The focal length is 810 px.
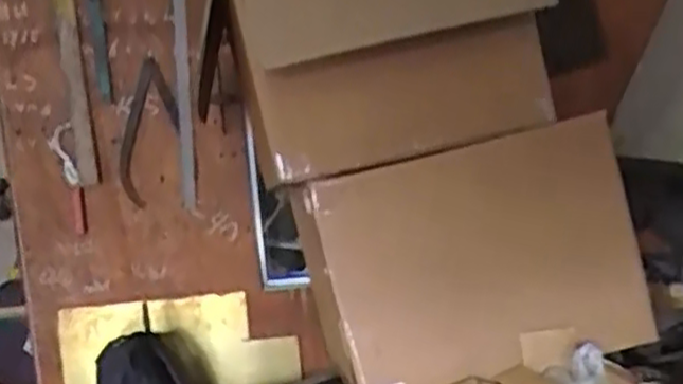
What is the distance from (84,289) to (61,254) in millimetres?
98

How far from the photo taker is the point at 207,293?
6.332 feet

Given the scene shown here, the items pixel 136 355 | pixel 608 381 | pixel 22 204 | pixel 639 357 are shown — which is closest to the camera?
pixel 608 381

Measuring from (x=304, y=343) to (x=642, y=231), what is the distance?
2.604 feet

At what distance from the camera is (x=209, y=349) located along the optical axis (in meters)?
1.987

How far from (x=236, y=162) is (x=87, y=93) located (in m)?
0.364

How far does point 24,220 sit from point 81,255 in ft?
0.544

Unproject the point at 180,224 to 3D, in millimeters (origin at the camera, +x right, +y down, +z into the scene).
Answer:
(-377, 77, 1890)

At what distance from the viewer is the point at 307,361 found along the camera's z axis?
6.201 feet

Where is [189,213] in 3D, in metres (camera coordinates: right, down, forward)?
(-0.358, 0.050, 1.895)

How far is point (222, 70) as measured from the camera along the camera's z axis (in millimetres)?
1724

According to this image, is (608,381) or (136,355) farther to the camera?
(136,355)

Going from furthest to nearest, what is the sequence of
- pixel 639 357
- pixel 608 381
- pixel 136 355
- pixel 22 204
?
1. pixel 22 204
2. pixel 136 355
3. pixel 639 357
4. pixel 608 381

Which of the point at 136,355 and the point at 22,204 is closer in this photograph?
the point at 136,355

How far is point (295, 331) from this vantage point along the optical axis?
1.895 m

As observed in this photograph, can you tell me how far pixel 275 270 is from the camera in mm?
2053

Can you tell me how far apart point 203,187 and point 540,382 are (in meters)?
0.948

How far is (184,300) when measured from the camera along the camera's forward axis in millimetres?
1965

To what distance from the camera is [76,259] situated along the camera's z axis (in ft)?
6.286

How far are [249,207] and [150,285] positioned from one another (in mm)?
297

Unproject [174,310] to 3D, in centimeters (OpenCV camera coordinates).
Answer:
(-41.0, 29.1, 197.6)

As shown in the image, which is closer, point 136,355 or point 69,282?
point 136,355

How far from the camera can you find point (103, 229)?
1892 mm
